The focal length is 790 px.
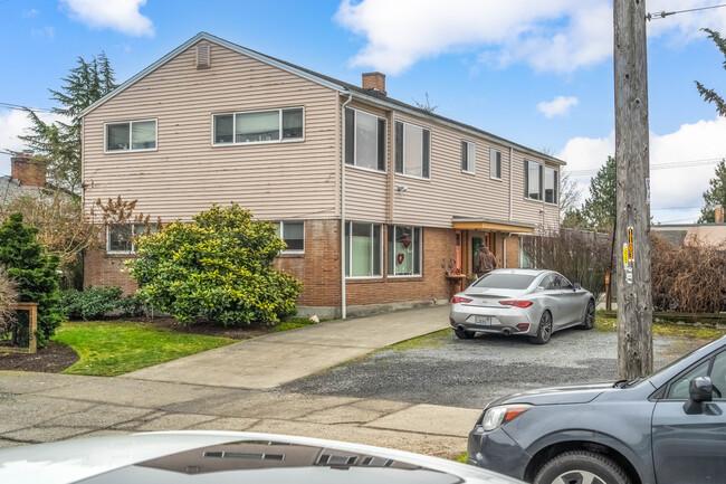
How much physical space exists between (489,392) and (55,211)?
15759 mm

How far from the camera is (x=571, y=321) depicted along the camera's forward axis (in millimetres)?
17219

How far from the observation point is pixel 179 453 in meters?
2.35

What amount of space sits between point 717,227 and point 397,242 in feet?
100

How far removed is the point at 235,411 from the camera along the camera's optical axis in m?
10.4

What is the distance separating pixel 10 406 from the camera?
10.8 m

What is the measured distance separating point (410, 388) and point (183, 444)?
371 inches

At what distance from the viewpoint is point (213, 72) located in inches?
870

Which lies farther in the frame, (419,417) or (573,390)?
(419,417)

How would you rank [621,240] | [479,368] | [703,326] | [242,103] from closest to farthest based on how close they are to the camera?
[621,240], [479,368], [703,326], [242,103]

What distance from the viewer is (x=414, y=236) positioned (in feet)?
78.6

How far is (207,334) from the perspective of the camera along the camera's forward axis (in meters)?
17.5

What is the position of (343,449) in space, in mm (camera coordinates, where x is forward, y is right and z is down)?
(2547, -63, 674)

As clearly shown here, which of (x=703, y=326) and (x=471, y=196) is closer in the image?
(x=703, y=326)

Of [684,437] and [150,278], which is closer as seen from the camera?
[684,437]

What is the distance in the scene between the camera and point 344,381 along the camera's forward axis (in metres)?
12.4

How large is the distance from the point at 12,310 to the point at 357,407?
764cm

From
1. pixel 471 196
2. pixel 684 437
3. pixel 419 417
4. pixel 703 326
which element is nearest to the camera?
pixel 684 437

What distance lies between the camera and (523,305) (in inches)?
606

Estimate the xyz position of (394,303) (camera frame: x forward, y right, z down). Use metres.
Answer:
(22.62, 0.92, 1.77)

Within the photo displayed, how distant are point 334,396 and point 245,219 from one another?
8.40 m

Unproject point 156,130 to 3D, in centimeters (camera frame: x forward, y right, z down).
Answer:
(2297, -603, -327)

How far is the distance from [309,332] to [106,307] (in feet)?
20.2
